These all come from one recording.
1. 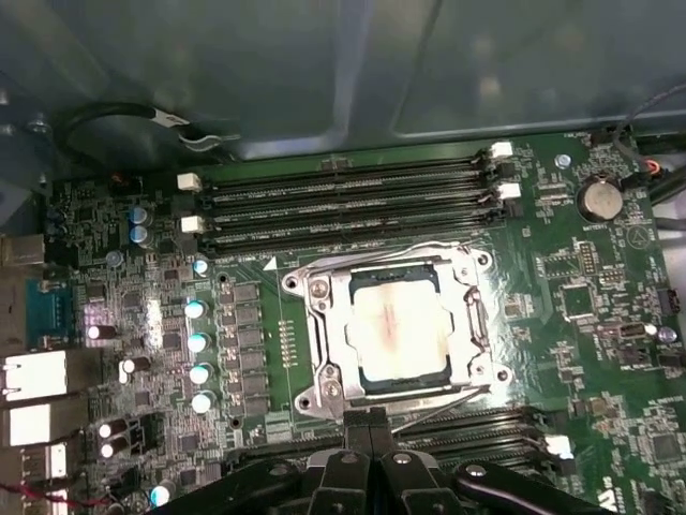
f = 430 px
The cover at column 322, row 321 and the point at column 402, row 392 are 5 cm apart.
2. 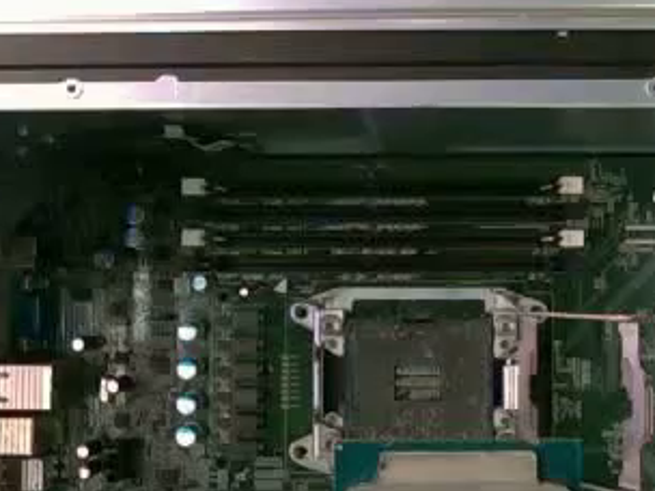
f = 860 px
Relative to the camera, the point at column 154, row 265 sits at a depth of 36 cm.
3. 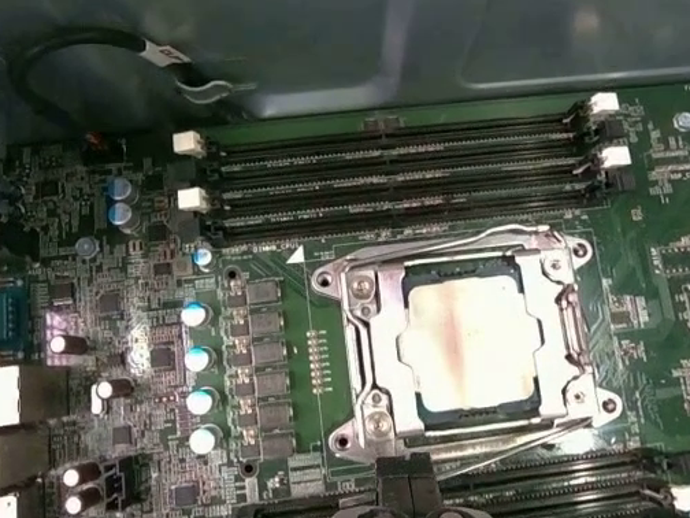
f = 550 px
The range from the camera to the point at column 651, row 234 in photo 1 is 22 cm.
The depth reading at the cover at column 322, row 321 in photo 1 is 20 cm.
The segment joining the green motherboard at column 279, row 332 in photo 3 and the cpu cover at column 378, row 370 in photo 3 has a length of 4 cm.
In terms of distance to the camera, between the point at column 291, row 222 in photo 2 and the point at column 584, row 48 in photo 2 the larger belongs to the point at column 291, row 222 in photo 2.
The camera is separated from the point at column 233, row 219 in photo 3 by 20 cm.
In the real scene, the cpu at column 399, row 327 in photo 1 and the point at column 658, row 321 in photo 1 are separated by 13 cm, point to point.
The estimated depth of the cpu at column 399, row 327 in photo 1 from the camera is 20 cm.
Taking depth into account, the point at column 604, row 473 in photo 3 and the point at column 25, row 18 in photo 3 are 22 cm apart.
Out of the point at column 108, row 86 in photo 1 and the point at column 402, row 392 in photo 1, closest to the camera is the point at column 108, row 86 in photo 1.
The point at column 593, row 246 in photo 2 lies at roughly 34 cm from the camera.
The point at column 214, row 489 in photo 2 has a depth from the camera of 35 cm.
